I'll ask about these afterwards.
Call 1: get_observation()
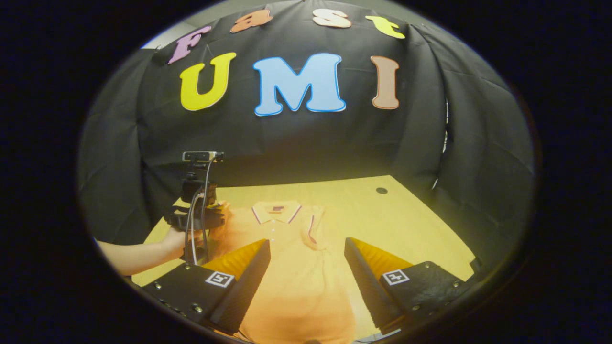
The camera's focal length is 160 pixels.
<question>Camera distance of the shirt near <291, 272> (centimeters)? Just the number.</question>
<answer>29.6</answer>
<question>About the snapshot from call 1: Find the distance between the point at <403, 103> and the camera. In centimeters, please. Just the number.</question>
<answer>52.7</answer>
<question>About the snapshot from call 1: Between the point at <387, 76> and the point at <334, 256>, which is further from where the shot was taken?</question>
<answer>point at <387, 76></answer>
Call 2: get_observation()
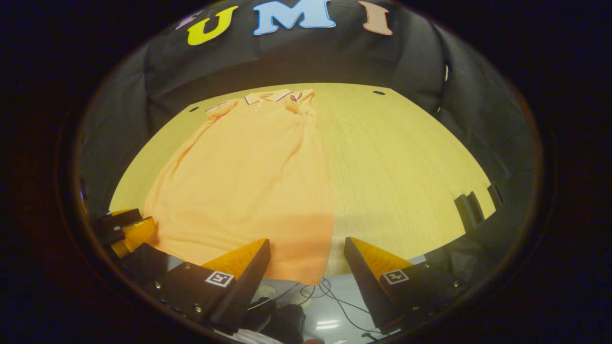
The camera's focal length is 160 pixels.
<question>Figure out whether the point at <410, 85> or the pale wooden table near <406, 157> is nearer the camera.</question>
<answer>pale wooden table near <406, 157></answer>
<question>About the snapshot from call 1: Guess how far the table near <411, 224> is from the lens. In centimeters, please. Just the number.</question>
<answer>40.7</answer>
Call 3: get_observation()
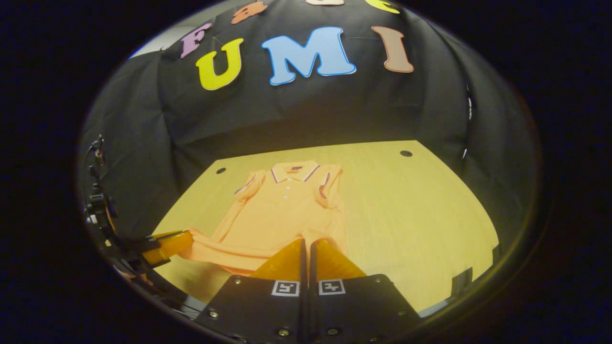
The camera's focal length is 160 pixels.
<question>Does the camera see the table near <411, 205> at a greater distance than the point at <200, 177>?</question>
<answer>No</answer>
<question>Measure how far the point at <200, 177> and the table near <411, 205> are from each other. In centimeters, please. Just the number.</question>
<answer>88.3</answer>
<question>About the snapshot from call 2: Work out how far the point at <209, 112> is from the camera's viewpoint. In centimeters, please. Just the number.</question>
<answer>33.3</answer>
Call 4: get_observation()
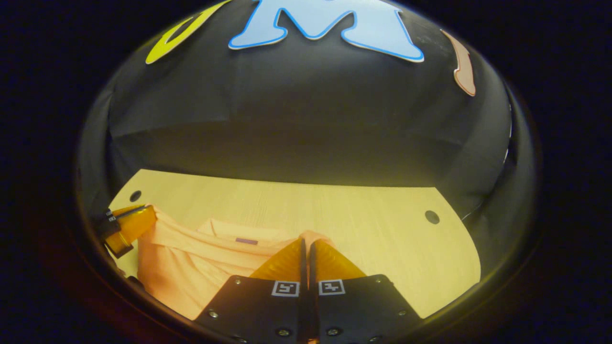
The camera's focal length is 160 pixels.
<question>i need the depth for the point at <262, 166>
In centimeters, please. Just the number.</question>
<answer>33.2</answer>
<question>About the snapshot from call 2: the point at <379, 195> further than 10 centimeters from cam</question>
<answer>Yes</answer>
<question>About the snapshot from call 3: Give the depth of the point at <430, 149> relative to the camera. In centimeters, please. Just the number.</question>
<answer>56.4</answer>
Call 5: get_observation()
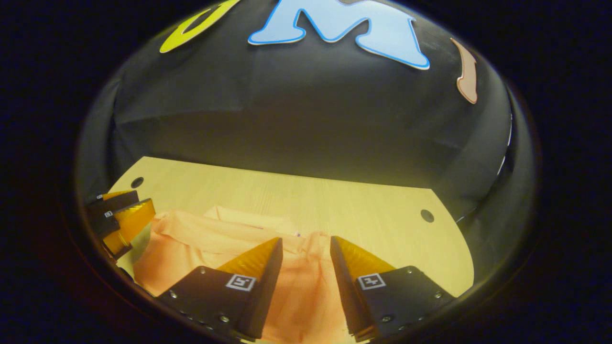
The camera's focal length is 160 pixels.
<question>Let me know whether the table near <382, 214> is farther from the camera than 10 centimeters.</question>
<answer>Yes</answer>
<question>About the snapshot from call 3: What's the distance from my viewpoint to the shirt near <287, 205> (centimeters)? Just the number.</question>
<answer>40.4</answer>
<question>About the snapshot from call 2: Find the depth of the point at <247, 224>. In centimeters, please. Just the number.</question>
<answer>17.1</answer>
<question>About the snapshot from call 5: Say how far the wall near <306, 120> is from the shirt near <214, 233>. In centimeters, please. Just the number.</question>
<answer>28.9</answer>
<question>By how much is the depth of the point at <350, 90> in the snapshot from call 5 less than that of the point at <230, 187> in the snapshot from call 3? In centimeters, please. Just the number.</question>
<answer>28.9</answer>
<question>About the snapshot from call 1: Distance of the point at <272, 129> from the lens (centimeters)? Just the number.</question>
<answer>56.4</answer>
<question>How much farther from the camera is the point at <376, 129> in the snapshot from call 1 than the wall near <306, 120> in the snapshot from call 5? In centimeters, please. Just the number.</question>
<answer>32.0</answer>
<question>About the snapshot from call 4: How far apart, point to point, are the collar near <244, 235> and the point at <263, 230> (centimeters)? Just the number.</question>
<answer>3.7</answer>
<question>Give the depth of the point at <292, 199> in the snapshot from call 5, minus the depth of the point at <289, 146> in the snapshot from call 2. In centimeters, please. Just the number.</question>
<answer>5.5</answer>
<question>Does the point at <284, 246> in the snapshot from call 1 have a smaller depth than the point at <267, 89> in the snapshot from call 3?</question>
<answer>Yes</answer>
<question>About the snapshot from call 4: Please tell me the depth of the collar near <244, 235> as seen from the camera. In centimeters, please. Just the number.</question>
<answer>22.9</answer>
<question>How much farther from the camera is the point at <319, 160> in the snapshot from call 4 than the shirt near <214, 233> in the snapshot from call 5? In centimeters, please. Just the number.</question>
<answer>11.9</answer>
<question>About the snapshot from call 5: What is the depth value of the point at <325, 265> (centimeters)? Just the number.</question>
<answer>19.3</answer>
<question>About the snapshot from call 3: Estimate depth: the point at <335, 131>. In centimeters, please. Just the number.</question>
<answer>64.3</answer>
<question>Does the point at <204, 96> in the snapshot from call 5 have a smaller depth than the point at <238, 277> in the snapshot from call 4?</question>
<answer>No</answer>
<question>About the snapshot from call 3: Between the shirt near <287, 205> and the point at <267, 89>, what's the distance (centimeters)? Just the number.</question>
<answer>53.2</answer>
